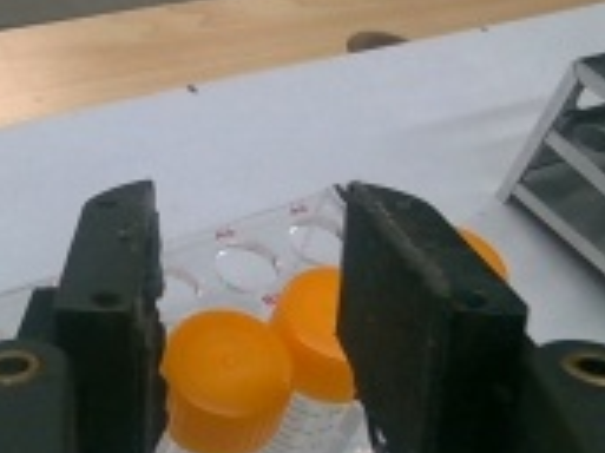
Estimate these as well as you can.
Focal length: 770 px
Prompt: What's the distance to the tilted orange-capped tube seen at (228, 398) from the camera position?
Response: Roughly 10 cm

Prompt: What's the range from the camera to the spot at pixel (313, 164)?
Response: Roughly 35 cm

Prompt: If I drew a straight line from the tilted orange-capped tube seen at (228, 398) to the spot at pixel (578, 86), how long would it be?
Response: Roughly 26 cm

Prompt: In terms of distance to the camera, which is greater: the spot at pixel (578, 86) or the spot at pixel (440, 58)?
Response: The spot at pixel (440, 58)

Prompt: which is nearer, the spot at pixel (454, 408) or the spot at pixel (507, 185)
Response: The spot at pixel (454, 408)

